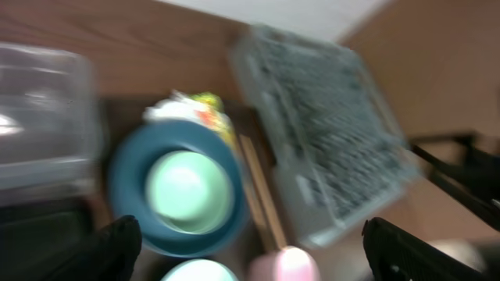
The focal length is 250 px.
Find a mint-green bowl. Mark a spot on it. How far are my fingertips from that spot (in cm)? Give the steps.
Where the fingertips would meet: at (249, 230), depth: about 9.5 cm
Mint-green bowl: at (190, 198), depth: about 40.4 cm
Forward = object depth - fingertip depth = 40.4 - 9.5 = 30.9 cm
Right of the fingertips: about -9.7 cm
Down from the fingertips: about 5.9 cm
Straight-line distance = sqrt(forward^2 + right^2 + down^2) = sqrt(30.9^2 + (-9.7)^2 + 5.9^2) = 32.9 cm
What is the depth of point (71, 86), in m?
0.31
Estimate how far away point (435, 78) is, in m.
0.78
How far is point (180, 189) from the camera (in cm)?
40.1
